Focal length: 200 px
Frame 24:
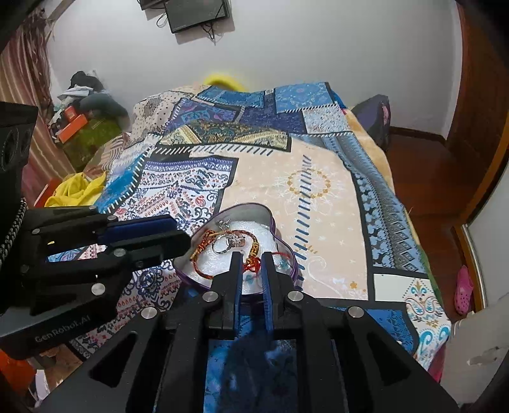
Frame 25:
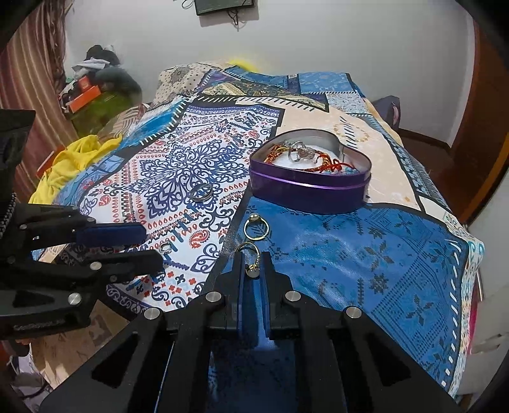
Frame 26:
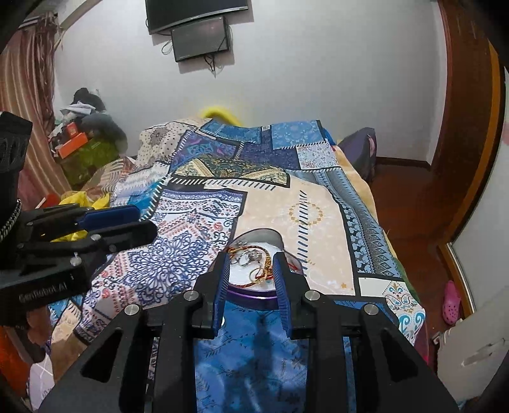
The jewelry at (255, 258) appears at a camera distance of 227 mm.
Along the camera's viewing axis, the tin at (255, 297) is 176 mm out.
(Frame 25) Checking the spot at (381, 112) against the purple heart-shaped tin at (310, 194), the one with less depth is the purple heart-shaped tin at (310, 194).
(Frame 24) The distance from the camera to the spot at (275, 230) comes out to 168 mm.
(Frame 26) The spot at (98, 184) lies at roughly 931 mm from the camera.
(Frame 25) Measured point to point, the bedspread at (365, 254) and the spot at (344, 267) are 17 mm apart.
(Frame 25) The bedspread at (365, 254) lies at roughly 108 mm from the camera.
